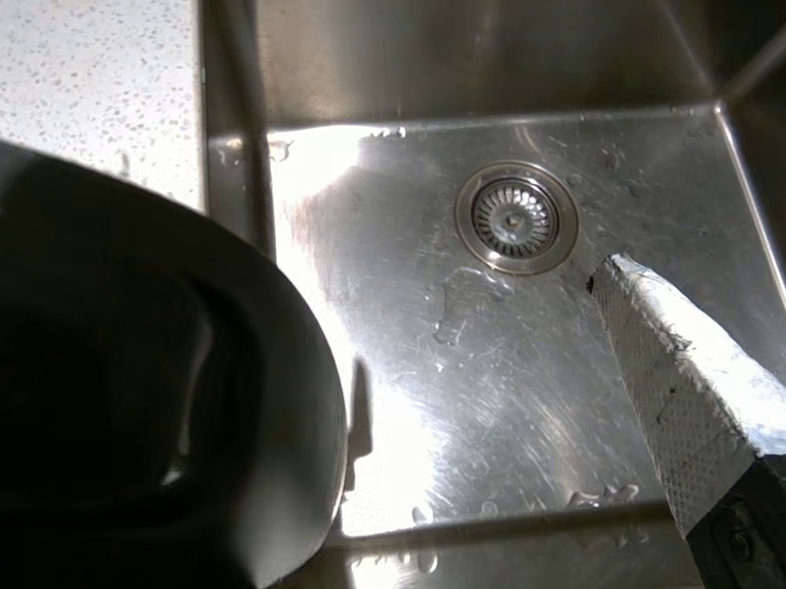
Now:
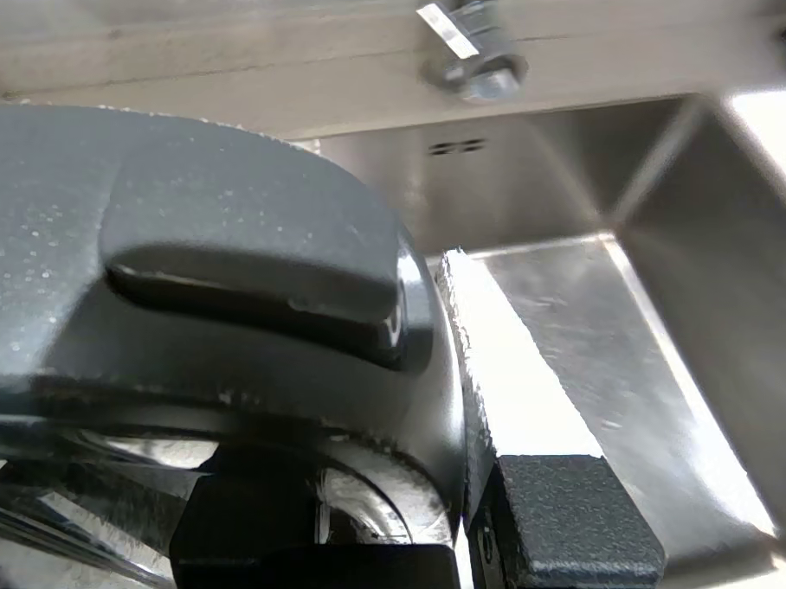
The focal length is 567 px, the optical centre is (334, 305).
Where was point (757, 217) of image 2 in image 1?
out of view
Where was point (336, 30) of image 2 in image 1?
out of view
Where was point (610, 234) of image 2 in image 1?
[720, 107]
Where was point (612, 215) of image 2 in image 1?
[727, 84]
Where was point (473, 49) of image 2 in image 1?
out of view
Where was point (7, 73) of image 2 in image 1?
out of view
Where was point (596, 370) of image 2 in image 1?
[677, 272]
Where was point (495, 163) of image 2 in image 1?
out of view
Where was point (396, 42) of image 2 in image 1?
out of view
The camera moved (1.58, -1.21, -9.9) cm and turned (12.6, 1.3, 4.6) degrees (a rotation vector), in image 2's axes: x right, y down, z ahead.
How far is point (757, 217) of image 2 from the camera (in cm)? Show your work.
Match in image 1: out of view, so can't triangulate
Depth by eye ≈ 49.9 cm
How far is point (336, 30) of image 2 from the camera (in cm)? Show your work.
Match in image 1: out of view, so can't triangulate
Depth by eye ≈ 49.0 cm
